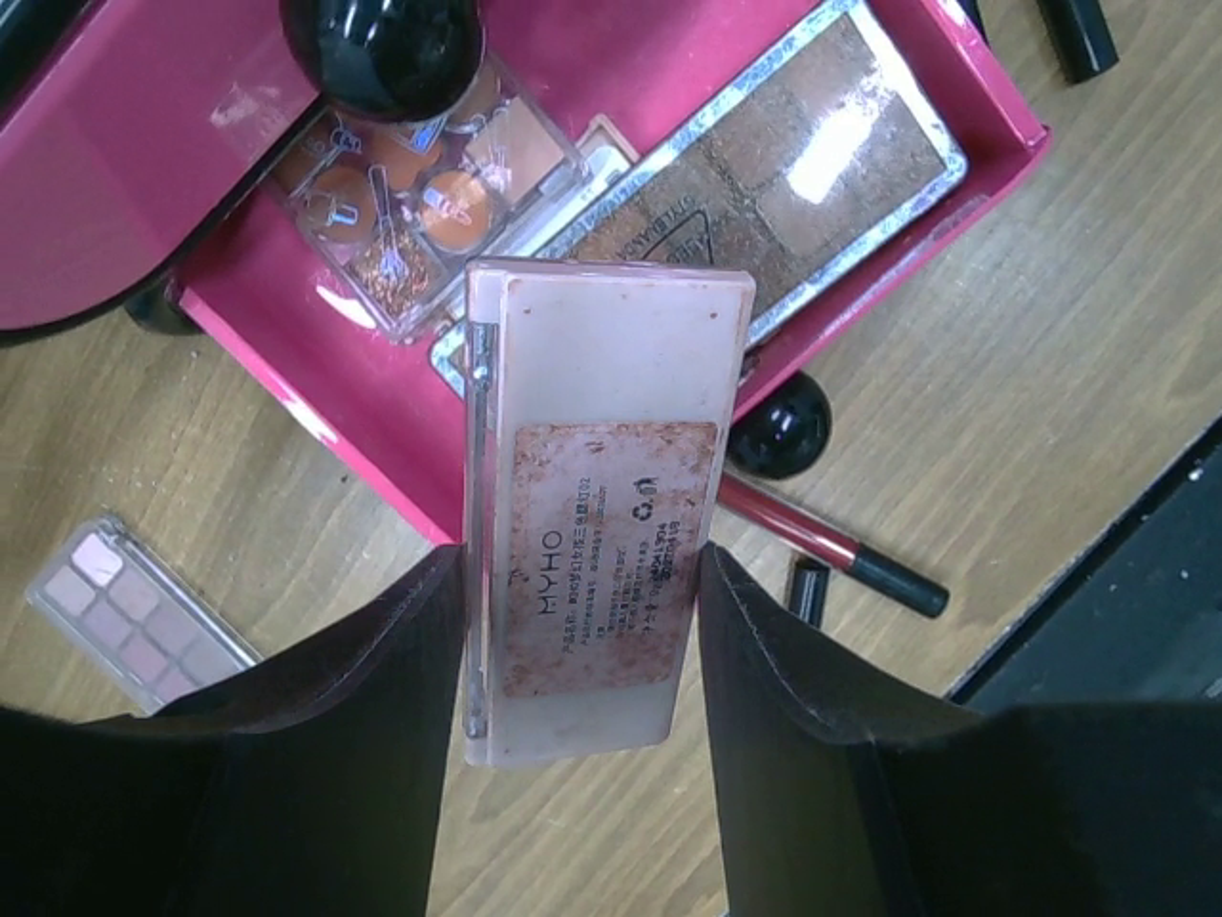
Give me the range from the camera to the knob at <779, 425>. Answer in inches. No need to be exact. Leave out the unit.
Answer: 7
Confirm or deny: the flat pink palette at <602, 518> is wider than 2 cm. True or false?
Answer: true
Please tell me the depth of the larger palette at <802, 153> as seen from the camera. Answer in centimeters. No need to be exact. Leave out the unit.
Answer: 17
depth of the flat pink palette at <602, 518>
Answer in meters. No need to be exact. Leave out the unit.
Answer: 0.13
